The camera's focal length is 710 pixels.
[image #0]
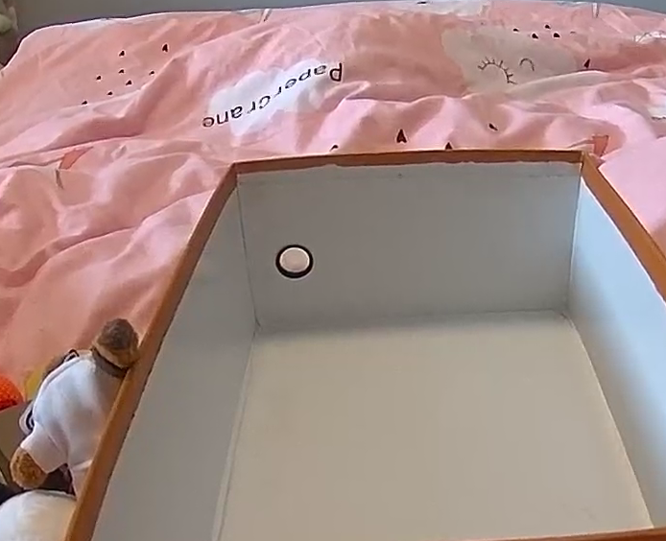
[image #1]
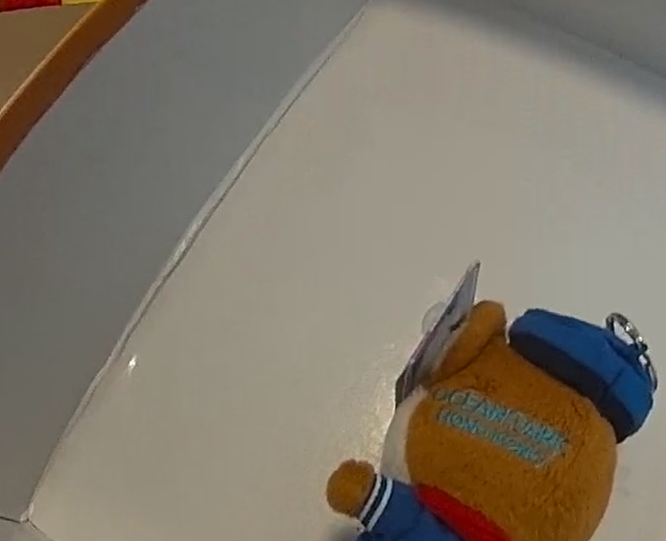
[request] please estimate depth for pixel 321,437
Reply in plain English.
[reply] It's 24 centimeters away.
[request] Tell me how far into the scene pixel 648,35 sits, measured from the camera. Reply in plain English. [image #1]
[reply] About 28 centimeters from the camera.
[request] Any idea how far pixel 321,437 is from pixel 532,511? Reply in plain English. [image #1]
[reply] Close to 9 centimeters.
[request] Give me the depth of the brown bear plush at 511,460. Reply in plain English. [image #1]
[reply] 17 centimeters from the camera.
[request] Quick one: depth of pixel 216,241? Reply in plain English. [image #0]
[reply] Somewhere near 39 centimeters.
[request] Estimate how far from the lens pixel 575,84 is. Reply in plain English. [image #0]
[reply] Pixel 575,84 sits about 92 centimeters away.
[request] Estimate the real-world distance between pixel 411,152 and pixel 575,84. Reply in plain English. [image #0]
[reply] 59 centimeters
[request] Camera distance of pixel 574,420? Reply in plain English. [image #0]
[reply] The depth is 38 centimeters.
